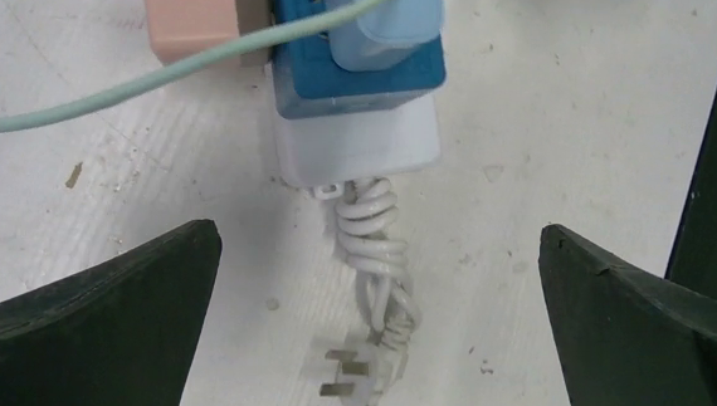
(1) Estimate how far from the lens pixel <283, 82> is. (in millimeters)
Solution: About 209 mm from the camera.
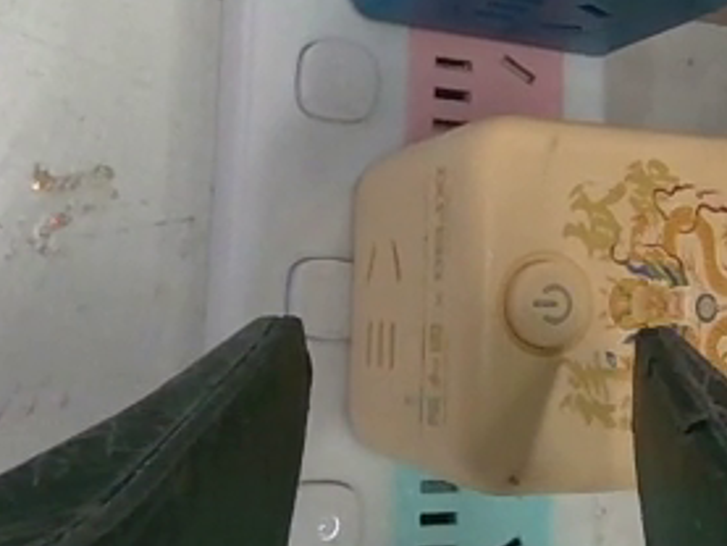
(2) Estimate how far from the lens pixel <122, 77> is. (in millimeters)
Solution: About 241 mm from the camera.
